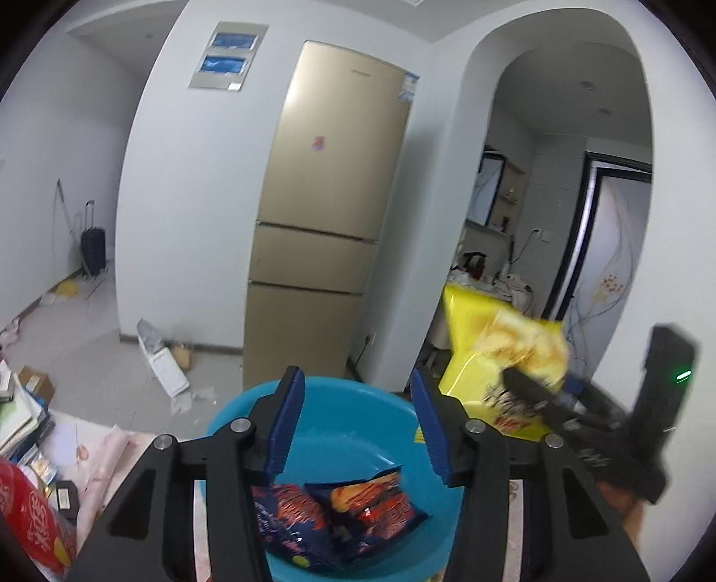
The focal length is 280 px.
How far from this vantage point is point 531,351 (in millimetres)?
181

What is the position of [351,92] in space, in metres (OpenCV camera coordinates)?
(-0.030, -0.844, 0.868)

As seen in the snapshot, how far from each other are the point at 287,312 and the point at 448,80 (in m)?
1.527

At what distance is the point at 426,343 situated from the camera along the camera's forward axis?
2.033 metres

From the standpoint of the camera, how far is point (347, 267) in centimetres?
117.7

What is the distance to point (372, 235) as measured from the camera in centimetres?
115.2

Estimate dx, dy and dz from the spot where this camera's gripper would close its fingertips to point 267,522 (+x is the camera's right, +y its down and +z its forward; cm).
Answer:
(-8.9, 18.2, 6.5)

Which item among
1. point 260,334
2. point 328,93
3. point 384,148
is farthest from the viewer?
point 260,334

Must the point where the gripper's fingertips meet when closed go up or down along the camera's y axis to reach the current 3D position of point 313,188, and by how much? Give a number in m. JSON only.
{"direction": "up", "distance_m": 0.478}

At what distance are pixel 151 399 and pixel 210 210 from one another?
1104 millimetres

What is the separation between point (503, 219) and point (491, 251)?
301 mm

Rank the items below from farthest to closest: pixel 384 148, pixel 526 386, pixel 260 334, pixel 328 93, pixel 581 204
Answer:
pixel 581 204, pixel 260 334, pixel 384 148, pixel 328 93, pixel 526 386

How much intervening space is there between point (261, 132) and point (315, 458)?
1.535m

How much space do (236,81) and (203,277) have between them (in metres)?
1.184

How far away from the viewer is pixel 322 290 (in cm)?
118.3

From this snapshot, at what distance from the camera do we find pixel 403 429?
16.16 inches

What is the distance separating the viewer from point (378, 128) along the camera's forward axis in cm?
96.6

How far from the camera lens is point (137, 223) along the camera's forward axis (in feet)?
3.892

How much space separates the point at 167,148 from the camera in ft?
3.553

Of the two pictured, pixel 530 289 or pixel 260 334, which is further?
pixel 530 289

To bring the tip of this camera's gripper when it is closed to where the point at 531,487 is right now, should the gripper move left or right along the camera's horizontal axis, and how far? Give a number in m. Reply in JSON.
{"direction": "right", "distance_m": 0.054}

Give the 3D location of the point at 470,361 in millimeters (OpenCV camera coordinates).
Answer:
(79, 41, 180)

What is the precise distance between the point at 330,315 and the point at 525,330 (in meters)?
1.084

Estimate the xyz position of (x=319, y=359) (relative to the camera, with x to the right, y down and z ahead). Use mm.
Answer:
(-189, 279, 1320)

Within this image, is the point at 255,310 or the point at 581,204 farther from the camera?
the point at 581,204

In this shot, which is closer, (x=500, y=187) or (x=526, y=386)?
(x=526, y=386)

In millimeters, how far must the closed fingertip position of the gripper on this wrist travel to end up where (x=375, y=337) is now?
1548
